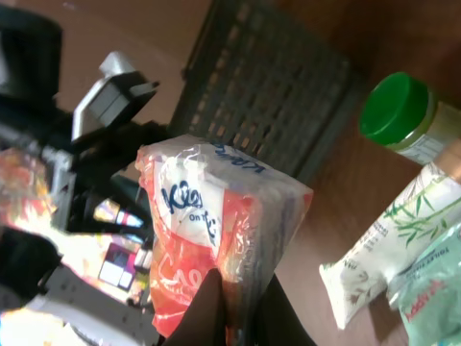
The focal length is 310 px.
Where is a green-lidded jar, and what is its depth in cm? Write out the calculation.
Location: (410, 121)
Opposite edges: (400, 153), (434, 93)
Size in the image = √((434 − 400)² + (153 − 93)²) = 69 px
Physical size ≈ 5.9 cm
Depth = focal length × physical size / size in the image = 310 × 5.9 / 69 = 26.5 cm
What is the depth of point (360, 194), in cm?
41.7
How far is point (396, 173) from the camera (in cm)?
36.8
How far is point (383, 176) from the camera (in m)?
0.387
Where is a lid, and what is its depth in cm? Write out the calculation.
Location: (398, 101)
Opposite edges: (375, 141), (412, 79)
Size in the image = √((412 − 375)² + (141 − 79)²) = 72 px
Physical size ≈ 6.1 cm
Depth = focal length × physical size / size in the image = 310 × 6.1 / 72 = 26.3 cm
